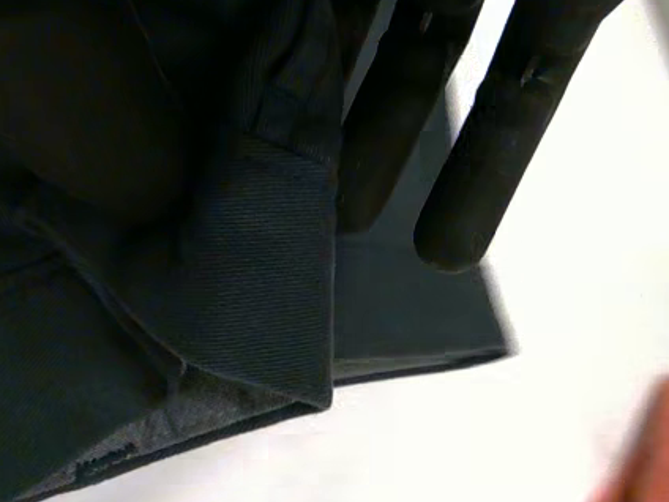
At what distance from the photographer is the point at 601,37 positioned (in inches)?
20.22

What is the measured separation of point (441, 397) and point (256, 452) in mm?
101

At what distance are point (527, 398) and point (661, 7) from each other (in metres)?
0.502

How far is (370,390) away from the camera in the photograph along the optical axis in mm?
244

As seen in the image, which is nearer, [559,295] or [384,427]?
[384,427]

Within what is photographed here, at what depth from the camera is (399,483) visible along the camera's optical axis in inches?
9.61

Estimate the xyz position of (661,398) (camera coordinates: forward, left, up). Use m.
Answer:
(0.407, -0.201, -0.091)

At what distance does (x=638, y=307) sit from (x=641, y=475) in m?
0.122

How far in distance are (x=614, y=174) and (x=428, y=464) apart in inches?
11.61

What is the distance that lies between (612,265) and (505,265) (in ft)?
0.422

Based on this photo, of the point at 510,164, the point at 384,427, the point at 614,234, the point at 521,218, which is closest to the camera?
the point at 510,164

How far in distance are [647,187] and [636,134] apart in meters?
0.043

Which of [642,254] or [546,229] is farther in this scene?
[642,254]

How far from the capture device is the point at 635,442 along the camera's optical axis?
386 millimetres

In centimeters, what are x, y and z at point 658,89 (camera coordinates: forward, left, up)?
(59.3, -29.0, 14.6)

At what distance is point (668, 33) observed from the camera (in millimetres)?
646

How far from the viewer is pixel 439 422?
26.9cm

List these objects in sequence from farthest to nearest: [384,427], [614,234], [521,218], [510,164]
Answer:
[614,234]
[521,218]
[384,427]
[510,164]

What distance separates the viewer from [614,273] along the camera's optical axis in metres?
0.422

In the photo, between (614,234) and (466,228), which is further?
(614,234)

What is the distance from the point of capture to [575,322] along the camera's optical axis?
14.55 inches

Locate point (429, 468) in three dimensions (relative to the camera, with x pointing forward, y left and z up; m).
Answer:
(0.258, -0.038, -0.088)

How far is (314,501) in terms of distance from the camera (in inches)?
8.43
